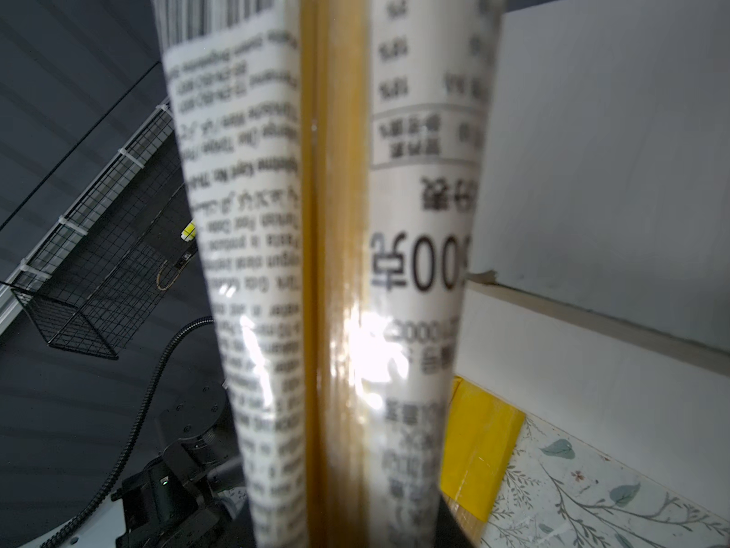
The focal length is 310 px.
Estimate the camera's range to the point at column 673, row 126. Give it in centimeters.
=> 13.6 centimeters
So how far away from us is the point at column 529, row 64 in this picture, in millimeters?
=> 191 millimeters
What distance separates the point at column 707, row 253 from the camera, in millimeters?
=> 112 millimeters
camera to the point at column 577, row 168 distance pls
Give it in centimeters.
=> 14.7 centimeters
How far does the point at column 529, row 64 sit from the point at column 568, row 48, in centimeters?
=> 2.0 centimeters
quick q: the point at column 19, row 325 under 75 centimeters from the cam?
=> Yes
